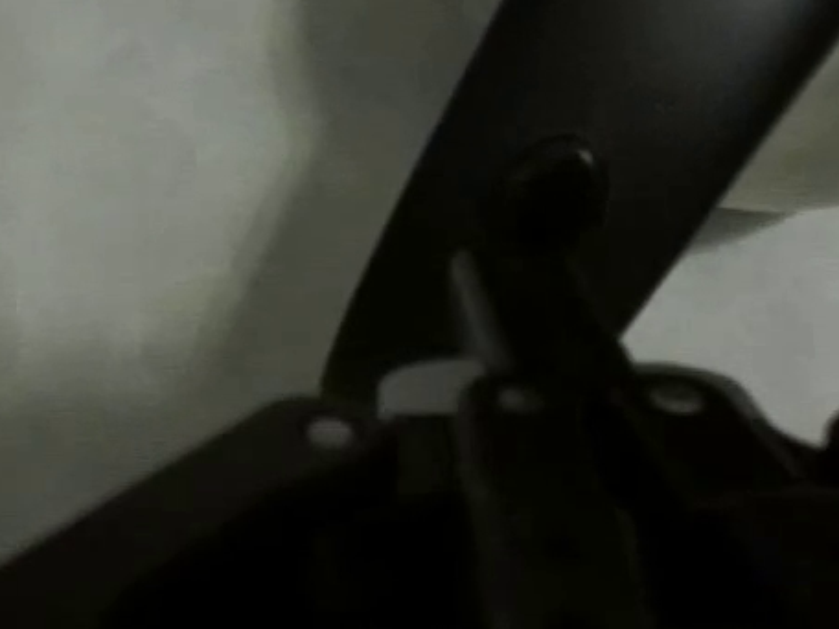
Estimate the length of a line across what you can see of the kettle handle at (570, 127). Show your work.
Physical span ≈ 3.8 cm
Edge pixels: (463, 72), (715, 203)
Span in pixels = √((715 - 463)² + (203 - 72)²) = 284 px
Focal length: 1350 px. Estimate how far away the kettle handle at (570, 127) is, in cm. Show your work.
Distance from the camera = focal length · physical span / span in pixels = 1350 · 3.8 / 284 = 18.1 cm
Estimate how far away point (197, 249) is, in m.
0.434
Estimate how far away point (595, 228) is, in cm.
17.9
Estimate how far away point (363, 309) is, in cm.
19.9
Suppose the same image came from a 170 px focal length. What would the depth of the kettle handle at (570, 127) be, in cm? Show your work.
Distance from the camera = focal length · physical span / span in pixels = 170 · 3.8 / 284 = 2.3 cm
